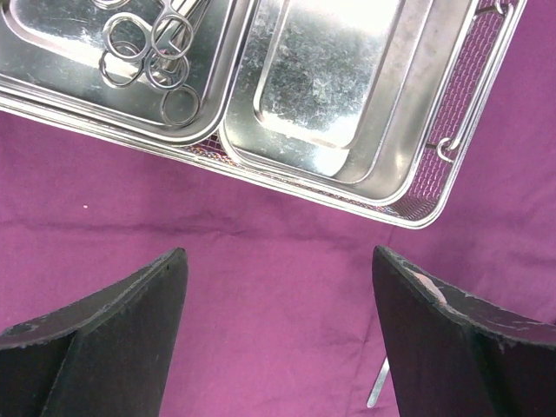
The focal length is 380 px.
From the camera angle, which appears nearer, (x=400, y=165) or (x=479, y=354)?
(x=479, y=354)

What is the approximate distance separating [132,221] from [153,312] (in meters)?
0.177

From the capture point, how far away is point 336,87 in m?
0.298

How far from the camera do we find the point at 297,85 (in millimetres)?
286

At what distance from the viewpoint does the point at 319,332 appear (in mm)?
361

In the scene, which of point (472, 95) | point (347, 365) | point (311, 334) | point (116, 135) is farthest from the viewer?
point (347, 365)

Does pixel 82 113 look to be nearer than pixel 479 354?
No

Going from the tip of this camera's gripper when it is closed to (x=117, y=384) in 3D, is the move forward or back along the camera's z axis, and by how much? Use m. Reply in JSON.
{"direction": "back", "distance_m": 0.063}

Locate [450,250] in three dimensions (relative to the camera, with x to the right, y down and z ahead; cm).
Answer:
(18.5, 4.5, 39.8)

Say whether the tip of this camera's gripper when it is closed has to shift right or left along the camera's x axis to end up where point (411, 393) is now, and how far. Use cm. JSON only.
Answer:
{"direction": "right", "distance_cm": 3.7}

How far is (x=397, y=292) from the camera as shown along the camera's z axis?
0.115 meters

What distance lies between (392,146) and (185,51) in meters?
0.177

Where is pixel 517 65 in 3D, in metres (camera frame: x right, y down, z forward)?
(0.238, -0.142, 0.368)

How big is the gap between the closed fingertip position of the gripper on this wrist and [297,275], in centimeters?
19.0

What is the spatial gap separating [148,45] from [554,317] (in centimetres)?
59.3

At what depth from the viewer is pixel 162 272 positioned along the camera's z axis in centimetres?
11.8

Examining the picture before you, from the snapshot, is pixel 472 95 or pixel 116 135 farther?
pixel 472 95

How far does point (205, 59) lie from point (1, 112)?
0.421 ft

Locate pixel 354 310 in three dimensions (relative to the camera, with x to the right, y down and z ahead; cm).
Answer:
(7.6, 10.1, 37.0)

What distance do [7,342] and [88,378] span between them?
0.017 meters

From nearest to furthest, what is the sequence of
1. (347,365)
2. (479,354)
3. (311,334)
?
(479,354) < (311,334) < (347,365)

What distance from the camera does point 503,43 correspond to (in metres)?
0.267

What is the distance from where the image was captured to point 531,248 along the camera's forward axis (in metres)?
0.450

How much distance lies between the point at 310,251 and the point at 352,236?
4.3 cm

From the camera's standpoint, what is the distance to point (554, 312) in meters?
0.504

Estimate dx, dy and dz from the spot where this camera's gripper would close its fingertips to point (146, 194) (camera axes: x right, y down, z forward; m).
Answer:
(-0.094, -0.029, 0.121)

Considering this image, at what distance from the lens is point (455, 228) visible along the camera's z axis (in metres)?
0.393
